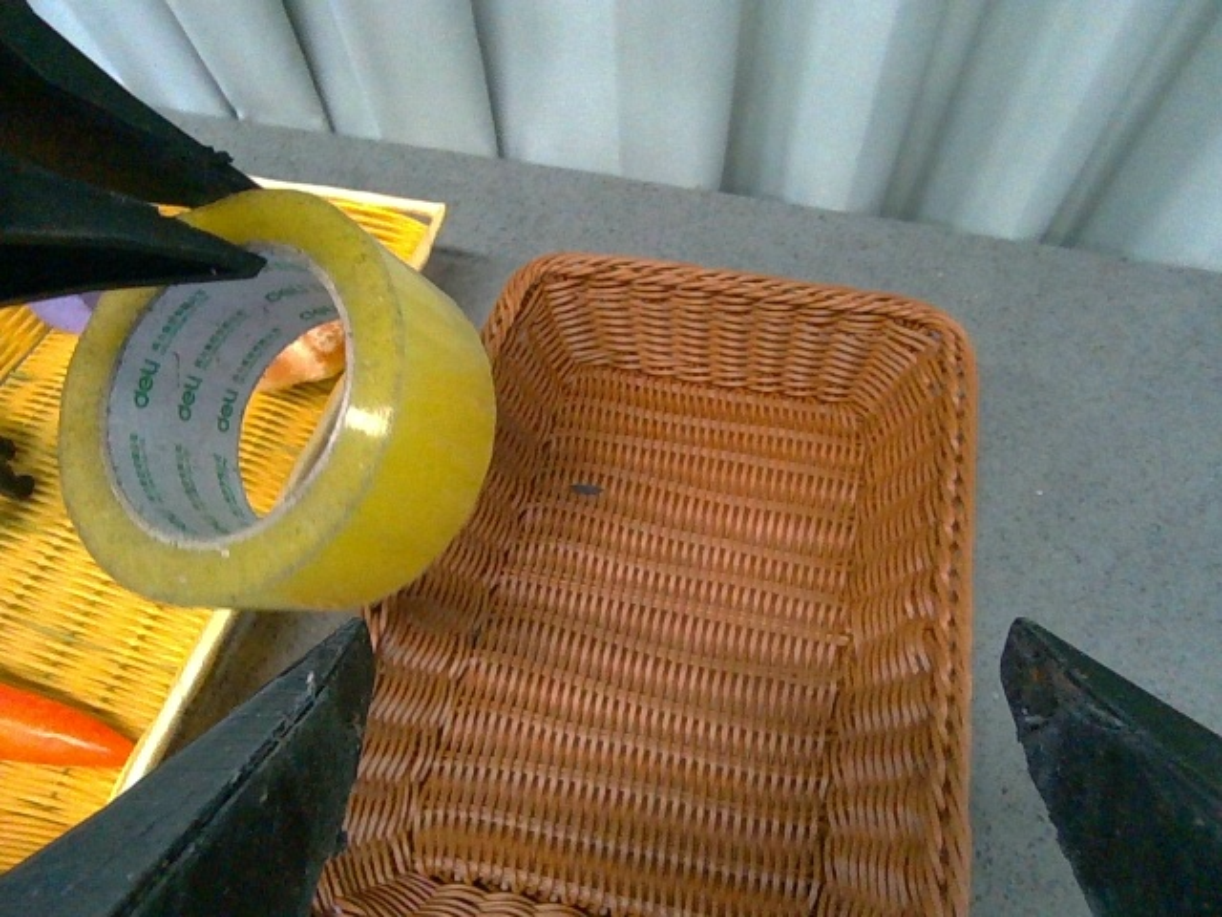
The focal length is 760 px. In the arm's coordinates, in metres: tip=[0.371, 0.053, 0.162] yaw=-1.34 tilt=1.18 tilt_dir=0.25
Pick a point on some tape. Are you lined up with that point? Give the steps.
Tape: pixel (289, 423)
Spot straight below the gripper: (660, 904)
Gap right in the picture ≈ -0.206 m
Gap up in the picture ≈ 0.241 m
Picture right, in the arm's axes = (cos(yaw), sin(yaw)) = (cos(-1.34), sin(-1.34)) = (0.229, -0.973)
Picture up, in the arm's axes = (-sin(yaw), cos(yaw)) = (0.973, 0.229)
Move = gap right × picture right + gap up × picture up = -0.206 × (0.229, -0.973) + 0.241 × (0.973, 0.229) = (0.187, 0.256) m
New position = tip + move = (0.371, 0.053) + (0.187, 0.256) = (0.558, 0.309) m
Distance to move = √(0.187² + 0.256²) = 0.317 m
Lined up (within 0.02 m)? 0.317 ≥ 0.02, so no
